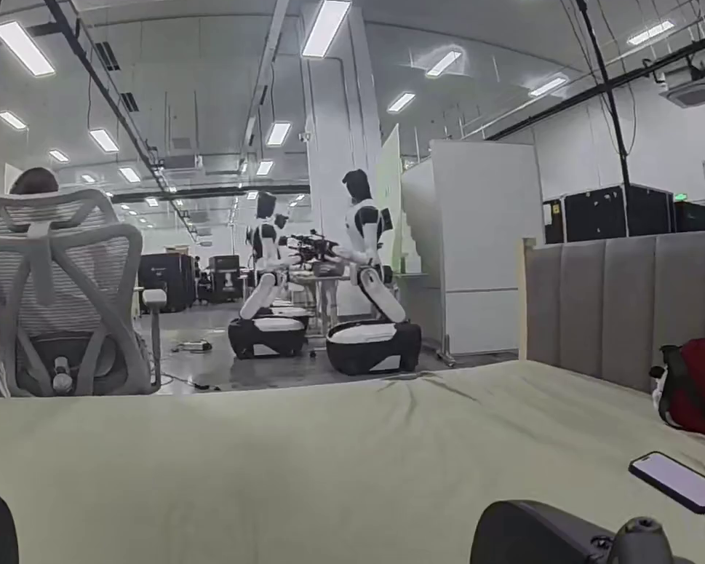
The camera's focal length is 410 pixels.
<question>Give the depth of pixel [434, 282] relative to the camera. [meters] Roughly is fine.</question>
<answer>3.43m.</answer>
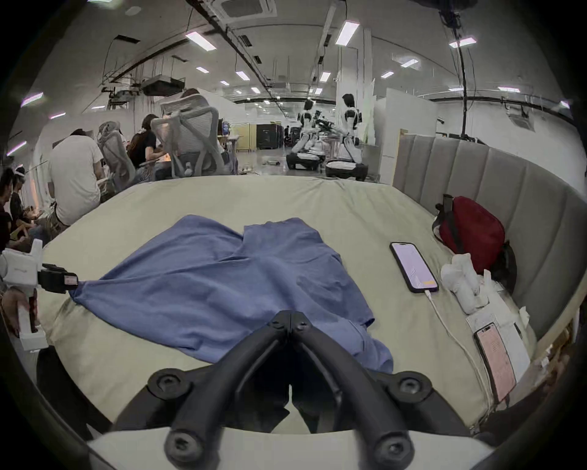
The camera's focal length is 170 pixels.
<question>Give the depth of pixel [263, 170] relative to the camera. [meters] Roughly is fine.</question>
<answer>3.41m.</answer>
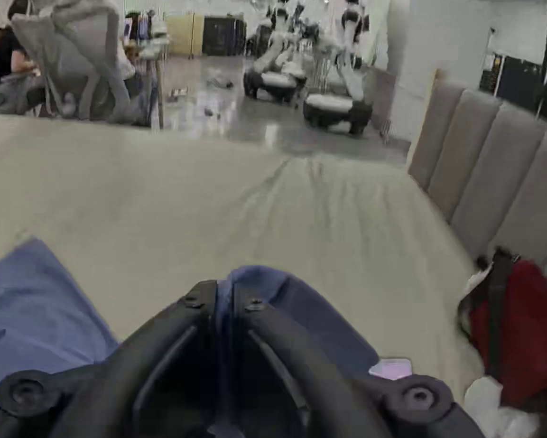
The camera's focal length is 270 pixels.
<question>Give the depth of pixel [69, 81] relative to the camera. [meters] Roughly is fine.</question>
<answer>0.81m.</answer>
